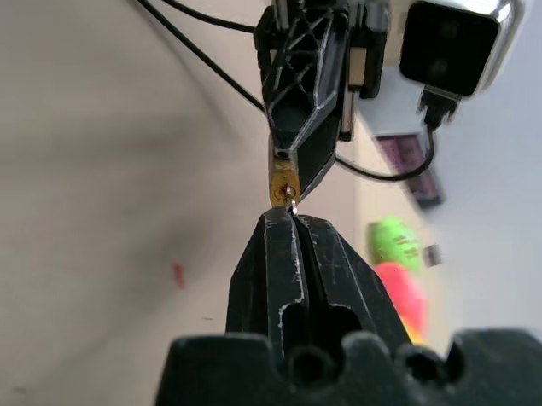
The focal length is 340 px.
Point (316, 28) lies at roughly 0.128 m from the camera.
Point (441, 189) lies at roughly 0.871 m from the camera.
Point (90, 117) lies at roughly 0.188 m from the camera.
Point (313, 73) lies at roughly 0.115 m from the camera.
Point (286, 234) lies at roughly 0.076 m from the camera.
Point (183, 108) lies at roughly 0.257 m from the camera.
